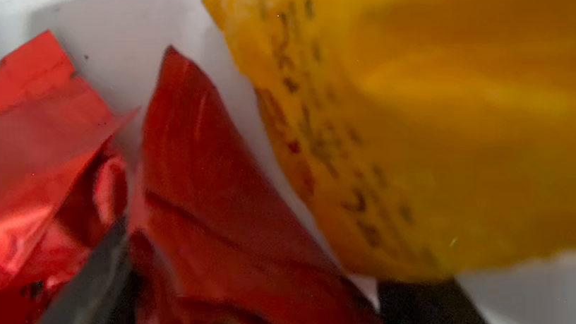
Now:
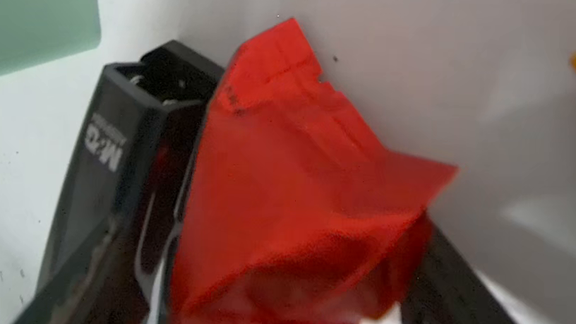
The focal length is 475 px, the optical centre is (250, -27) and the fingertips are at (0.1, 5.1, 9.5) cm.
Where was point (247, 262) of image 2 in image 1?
out of view
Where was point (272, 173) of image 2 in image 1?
[3, 156]
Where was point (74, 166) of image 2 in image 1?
out of view
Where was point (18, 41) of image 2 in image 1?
out of view
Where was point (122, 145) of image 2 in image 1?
out of view
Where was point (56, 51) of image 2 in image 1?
out of view
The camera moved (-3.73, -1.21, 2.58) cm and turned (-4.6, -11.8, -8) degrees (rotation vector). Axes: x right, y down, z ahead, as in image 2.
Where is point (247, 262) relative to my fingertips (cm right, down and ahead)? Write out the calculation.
Match in image 1: out of view, so can't triangulate
Estimated depth ≈ 7.7 cm
Right of the camera ≈ -0.1 cm
Down from the camera ≈ 4.4 cm
From the fingertips = (right, down, depth) - fingertips = (-0.1, 4.4, 7.7) - (0.1, 5.1, 9.5) = (-0.2, -0.7, -1.8) cm
Between the fingers? maybe
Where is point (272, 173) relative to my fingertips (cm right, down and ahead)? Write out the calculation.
Match in image 1: (3, 156)
Lens distortion: small
With the camera's turn undone = (3, 156) rotated by (4.6, 11.8, 8) degrees = (103, 75)
Disparity in x = 103 - 272 = -169 px
Pixels from centre = 103 - 250 = -147 px
Depth = (focal length × move right - pixels from centre × move ahead) / disparity = (475 × (-3.73) - (-147) × 2.58) / (-169) = (-1771.75 - (-379.26)) / (-169) = -1392.49 / (-169) = 8.2 cm
Right of the camera ≈ 0.4 cm
Down from the camera ≈ 3.2 cm
From the fingertips = (right, down, depth) - fingertips = (0.4, 3.2, 8.2) - (0.1, 5.1, 9.5) = (0.3, -1.9, -1.3) cm
Between the fingers? no
